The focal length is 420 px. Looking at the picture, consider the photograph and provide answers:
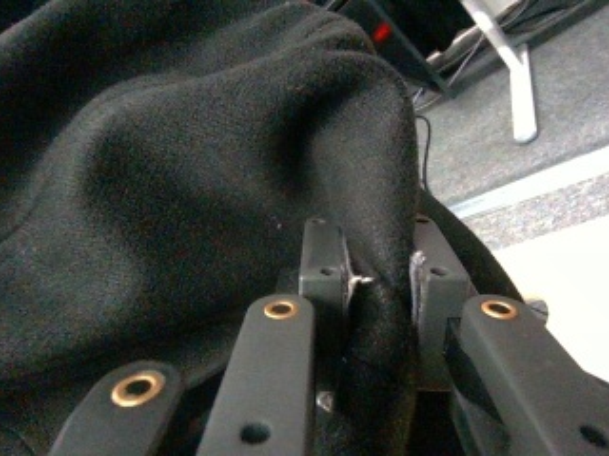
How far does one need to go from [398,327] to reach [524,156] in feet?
4.729

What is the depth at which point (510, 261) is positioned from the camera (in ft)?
1.502

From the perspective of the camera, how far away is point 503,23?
1.591 m

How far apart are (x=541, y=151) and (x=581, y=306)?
1072mm

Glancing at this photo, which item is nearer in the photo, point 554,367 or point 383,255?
point 554,367

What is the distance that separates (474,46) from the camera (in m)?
1.826

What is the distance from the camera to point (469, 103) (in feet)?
5.590

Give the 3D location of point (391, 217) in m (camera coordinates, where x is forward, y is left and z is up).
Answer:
(0.089, -0.019, 0.002)

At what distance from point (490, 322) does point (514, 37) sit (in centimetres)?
193.3

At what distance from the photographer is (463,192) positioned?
1.453 m

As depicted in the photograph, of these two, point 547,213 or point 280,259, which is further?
point 547,213

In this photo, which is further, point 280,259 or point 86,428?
point 280,259

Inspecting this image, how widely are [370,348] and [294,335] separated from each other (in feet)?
0.070

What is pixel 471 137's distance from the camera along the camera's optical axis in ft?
5.165

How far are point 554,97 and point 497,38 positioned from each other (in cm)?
34.0

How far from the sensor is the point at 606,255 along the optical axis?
1.256 ft

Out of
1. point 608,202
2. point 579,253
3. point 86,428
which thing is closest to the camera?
point 86,428

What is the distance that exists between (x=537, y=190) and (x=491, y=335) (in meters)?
1.331

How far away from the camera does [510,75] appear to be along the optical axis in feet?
5.075

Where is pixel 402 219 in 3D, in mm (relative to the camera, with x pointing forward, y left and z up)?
(89, -21, 2)

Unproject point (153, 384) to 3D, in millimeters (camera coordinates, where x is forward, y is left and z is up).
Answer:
(59, 21, -22)

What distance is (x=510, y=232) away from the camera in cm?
120.7

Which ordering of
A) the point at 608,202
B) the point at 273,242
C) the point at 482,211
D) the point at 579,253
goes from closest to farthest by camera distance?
the point at 273,242 → the point at 579,253 → the point at 608,202 → the point at 482,211
